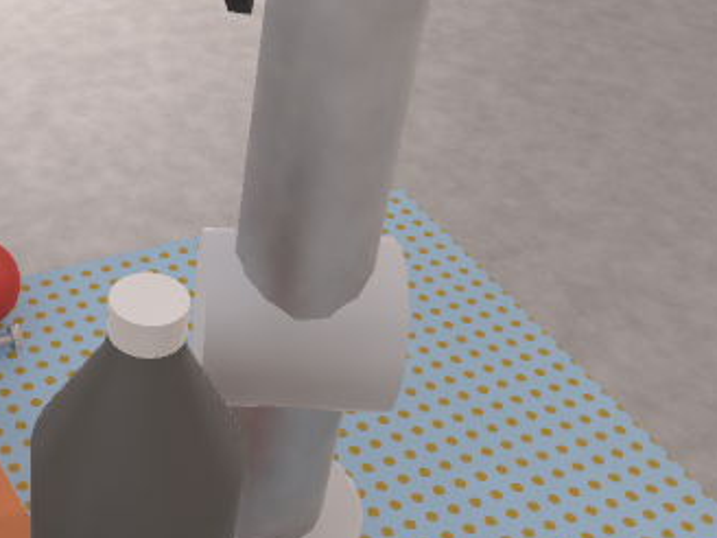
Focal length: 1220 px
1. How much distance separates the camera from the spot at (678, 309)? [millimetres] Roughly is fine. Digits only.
2535
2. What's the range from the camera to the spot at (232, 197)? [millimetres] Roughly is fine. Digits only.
2592
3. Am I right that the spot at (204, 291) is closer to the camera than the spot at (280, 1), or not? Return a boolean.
False
